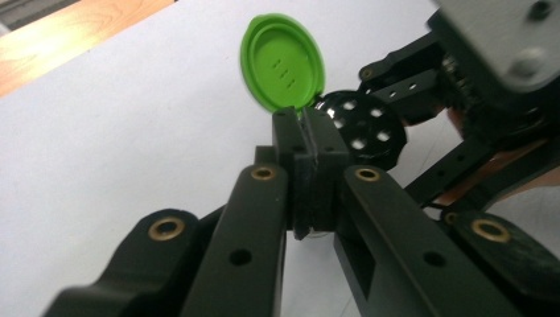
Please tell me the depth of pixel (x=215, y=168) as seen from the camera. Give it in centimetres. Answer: Along the camera's viewing axis, pixel (x=215, y=168) is 21.5 cm out.
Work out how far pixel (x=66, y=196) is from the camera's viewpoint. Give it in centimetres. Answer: The estimated depth of pixel (x=66, y=196) from the camera is 19.4 cm.
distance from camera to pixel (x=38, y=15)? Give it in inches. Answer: The estimated depth of pixel (x=38, y=15) from the camera is 12.2 in.
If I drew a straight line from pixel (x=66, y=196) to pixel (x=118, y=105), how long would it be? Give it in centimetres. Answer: A string stretched from pixel (x=66, y=196) to pixel (x=118, y=105) would measure 8.1 cm.
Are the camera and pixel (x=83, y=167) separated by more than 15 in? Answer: no
